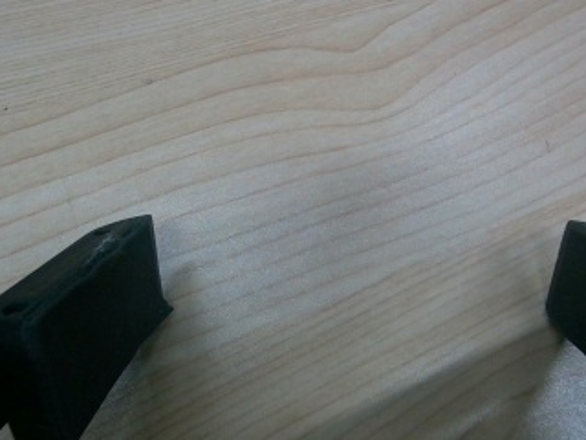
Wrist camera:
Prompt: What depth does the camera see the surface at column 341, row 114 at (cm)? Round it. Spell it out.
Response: twelve centimetres

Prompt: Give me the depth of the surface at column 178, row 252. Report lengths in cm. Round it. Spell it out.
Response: ten centimetres

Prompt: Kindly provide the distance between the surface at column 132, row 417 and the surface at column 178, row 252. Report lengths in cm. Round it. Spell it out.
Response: four centimetres

